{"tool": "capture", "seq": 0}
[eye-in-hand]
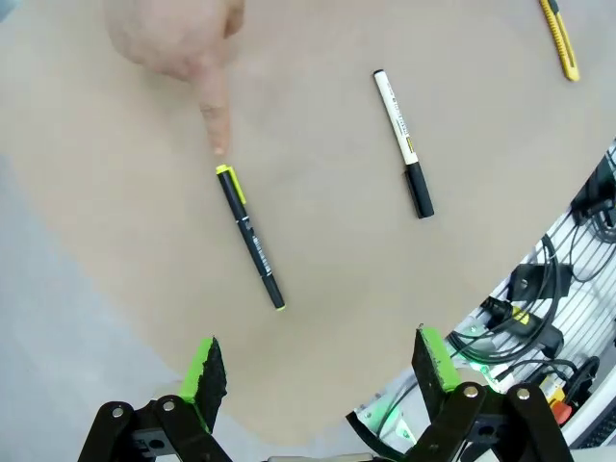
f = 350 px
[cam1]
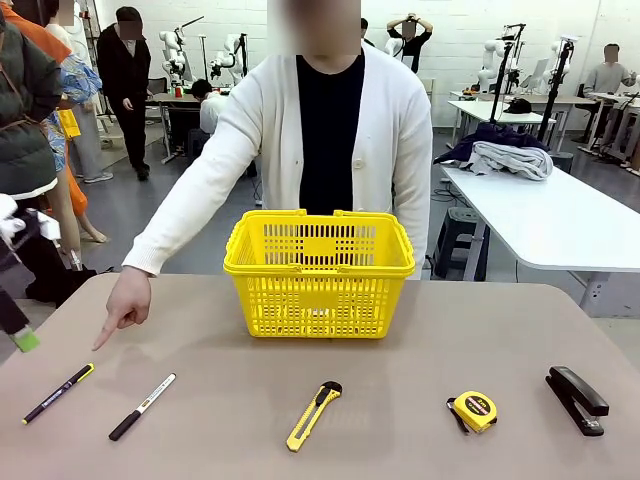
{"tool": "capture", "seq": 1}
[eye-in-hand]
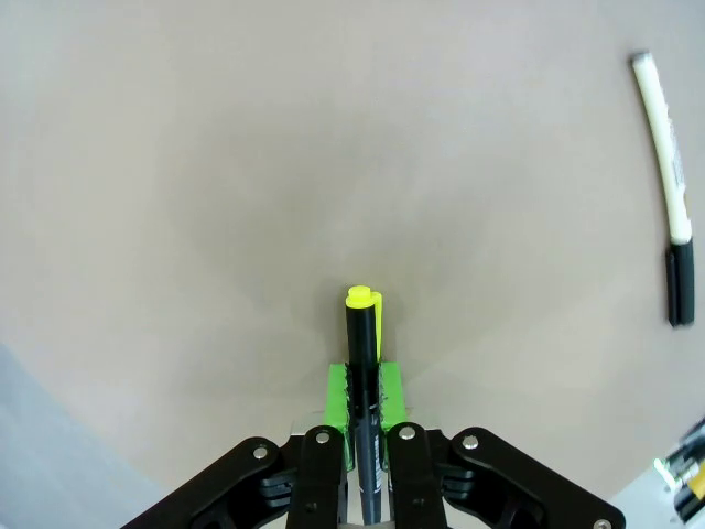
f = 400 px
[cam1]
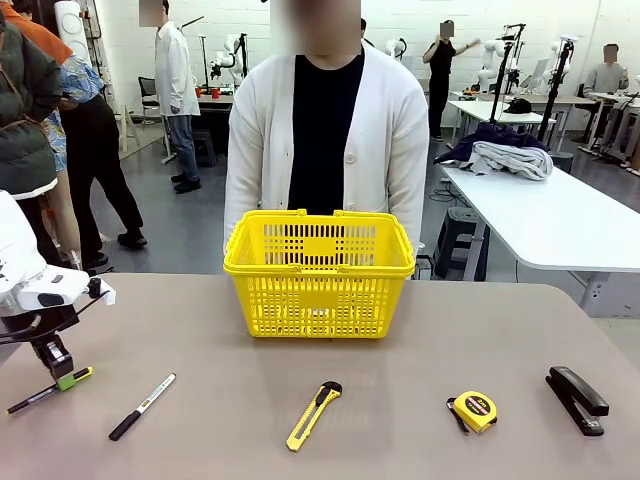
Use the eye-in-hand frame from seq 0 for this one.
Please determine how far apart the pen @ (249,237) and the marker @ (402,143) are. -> about 154 millimeters
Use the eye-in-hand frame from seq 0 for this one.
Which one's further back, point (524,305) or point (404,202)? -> point (524,305)
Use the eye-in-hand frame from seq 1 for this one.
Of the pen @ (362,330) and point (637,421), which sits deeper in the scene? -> point (637,421)
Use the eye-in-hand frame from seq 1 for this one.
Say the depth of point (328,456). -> about 93 millimeters
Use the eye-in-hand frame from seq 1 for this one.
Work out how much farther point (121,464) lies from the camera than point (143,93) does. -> about 58 millimeters
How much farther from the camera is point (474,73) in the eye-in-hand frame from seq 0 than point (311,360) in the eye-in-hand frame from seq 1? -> 131 millimeters
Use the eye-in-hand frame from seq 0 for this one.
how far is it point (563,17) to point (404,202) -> about 348 millimeters
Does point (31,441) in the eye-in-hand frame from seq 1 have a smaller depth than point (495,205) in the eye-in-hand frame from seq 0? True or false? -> true
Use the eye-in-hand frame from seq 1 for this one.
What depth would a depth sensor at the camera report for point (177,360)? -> about 163 millimeters
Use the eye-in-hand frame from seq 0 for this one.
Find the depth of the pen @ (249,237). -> about 286 millimeters
